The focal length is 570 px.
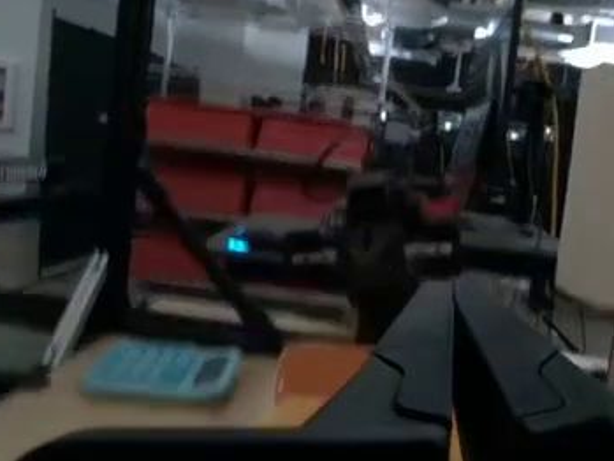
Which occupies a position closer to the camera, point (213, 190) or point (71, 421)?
point (71, 421)

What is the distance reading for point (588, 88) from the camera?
567 millimetres

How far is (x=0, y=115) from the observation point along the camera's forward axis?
4.97 metres

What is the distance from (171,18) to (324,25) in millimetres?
1342

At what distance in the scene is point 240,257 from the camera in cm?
111.0

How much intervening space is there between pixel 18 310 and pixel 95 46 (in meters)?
3.36

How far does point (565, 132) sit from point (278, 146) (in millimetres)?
1592

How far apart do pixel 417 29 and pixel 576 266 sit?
15.739ft

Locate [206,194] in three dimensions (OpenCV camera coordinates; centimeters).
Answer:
(-46.7, -17.5, 281.7)

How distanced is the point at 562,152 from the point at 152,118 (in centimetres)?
200.6

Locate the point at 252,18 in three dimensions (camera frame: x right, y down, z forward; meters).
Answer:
(-0.466, -1.865, 5.061)

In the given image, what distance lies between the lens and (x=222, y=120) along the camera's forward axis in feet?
9.09

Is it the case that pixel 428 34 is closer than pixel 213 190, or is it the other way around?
pixel 213 190

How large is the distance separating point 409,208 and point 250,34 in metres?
4.82

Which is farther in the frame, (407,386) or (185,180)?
(185,180)

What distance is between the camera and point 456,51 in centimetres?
495.3

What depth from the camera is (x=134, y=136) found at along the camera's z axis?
0.76m

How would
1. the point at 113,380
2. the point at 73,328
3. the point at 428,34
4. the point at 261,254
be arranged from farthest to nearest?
the point at 428,34
the point at 261,254
the point at 73,328
the point at 113,380

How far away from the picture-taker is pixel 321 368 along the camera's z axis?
0.60 metres

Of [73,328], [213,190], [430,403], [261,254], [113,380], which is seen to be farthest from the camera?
[213,190]

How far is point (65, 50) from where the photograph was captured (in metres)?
3.76

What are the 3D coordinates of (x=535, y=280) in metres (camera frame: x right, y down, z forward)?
(0.446, 0.098, 1.076)

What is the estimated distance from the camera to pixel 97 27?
384.4 cm
